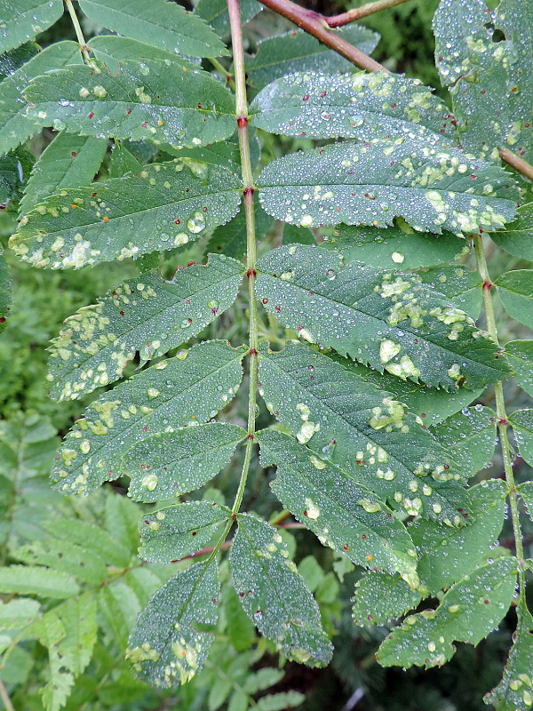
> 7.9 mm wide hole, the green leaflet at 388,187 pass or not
No
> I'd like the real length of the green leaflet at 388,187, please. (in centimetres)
5.4 cm
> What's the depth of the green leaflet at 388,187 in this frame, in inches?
5.1 in
